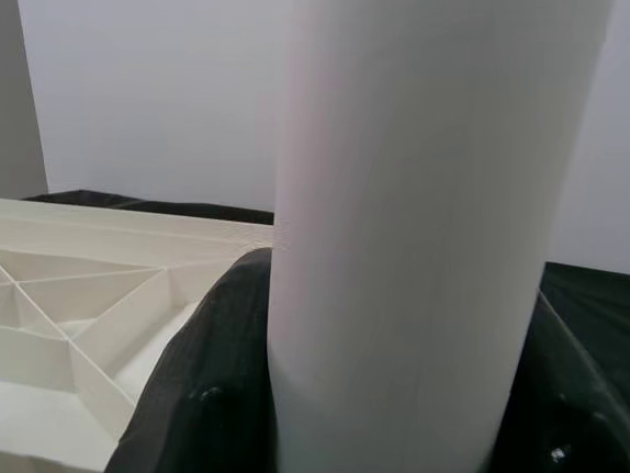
Give me the depth of the surface at (201, 331). Answer in mm.

61 millimeters

How far back from the lens is the surface at (476, 182) in mm?

56 millimeters

Estimate the real-world distance between the surface at (201, 331) and the surface at (476, 182). Answer in mm.

42 millimeters

At what distance from the camera does the surface at (379, 32) appear in mm?

53 millimeters

does the camera sit more than 79 millimeters from the surface at (191, 344)
Return a boolean.

False

Measure the straight-line distance from the surface at (191, 344) to the surface at (357, 380). Answer in mm.

22 millimeters

depth of the surface at (283, 359)
Answer in mm.

58 millimeters

Give me the depth of the surface at (357, 380). Answer in mm.

54 millimeters

